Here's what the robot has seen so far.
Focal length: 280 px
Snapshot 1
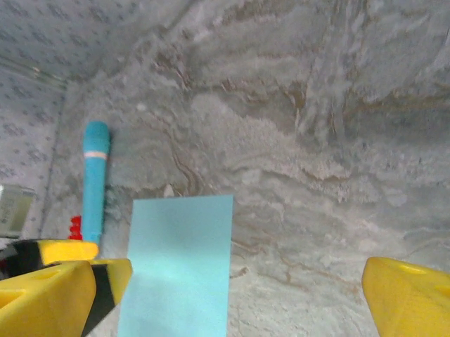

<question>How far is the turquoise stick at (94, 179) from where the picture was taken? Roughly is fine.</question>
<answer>463 millimeters.</answer>
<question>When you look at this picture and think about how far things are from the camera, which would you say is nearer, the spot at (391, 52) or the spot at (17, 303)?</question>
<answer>The spot at (17, 303).</answer>
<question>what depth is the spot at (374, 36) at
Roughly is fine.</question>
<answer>215 millimeters.</answer>
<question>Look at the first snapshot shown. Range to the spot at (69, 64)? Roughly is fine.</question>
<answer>771 millimeters.</answer>
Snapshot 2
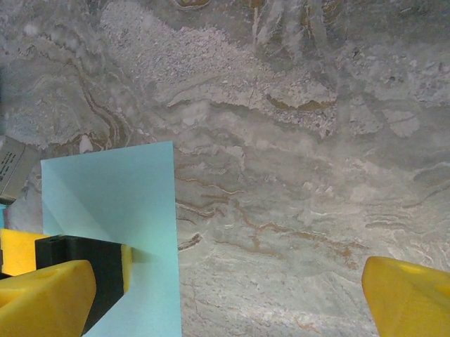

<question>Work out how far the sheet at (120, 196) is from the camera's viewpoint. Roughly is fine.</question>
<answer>236 millimeters.</answer>
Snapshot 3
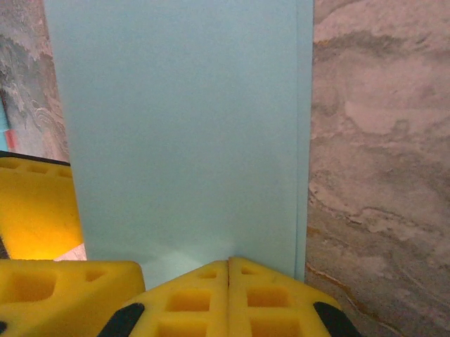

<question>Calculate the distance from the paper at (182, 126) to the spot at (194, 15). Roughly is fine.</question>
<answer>33 millimeters.</answer>
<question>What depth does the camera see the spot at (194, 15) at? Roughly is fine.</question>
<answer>78 millimeters.</answer>
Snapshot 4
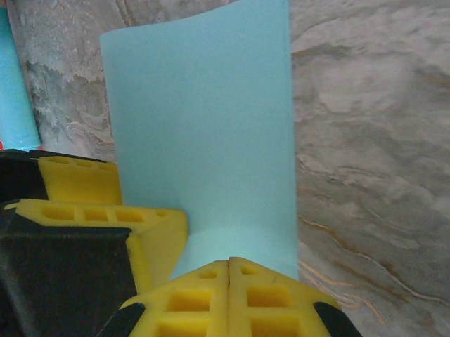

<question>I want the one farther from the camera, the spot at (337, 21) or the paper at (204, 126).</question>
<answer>The paper at (204, 126).</answer>
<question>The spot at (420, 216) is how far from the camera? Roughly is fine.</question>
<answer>74 millimeters.</answer>
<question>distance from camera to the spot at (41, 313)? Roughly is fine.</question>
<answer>81 millimeters.</answer>
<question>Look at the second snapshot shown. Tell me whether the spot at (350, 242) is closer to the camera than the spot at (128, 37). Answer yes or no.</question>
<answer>Yes.</answer>
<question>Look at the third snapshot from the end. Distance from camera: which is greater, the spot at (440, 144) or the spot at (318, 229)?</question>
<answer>The spot at (318, 229).</answer>
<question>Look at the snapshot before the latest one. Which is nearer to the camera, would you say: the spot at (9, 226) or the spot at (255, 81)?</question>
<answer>The spot at (255, 81).</answer>
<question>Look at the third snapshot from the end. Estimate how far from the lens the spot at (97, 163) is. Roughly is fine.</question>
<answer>253 millimeters.</answer>
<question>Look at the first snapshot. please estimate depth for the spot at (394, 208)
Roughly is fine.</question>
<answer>182 millimeters.</answer>
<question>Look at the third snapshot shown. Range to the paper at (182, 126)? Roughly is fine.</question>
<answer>89 millimeters.</answer>
